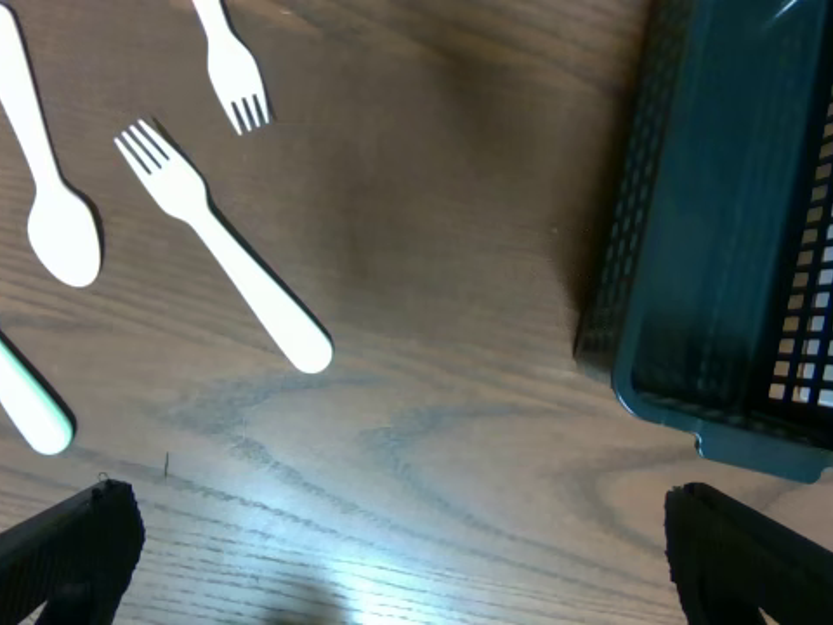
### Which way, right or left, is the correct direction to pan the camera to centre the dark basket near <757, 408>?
Right

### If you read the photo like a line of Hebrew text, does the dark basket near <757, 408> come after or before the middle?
Before

